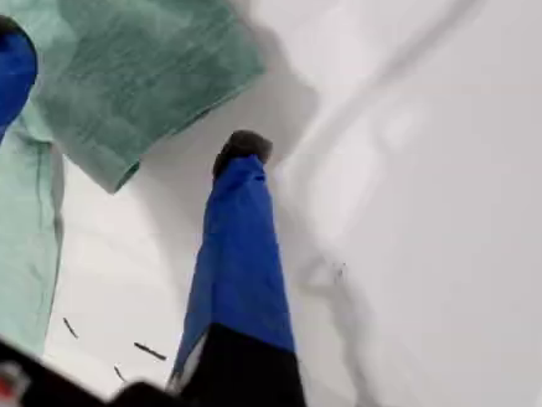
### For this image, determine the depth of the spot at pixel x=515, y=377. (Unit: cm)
23.7 cm

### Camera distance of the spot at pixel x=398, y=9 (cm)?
18.6 cm

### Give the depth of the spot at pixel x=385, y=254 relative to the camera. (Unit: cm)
22.7 cm

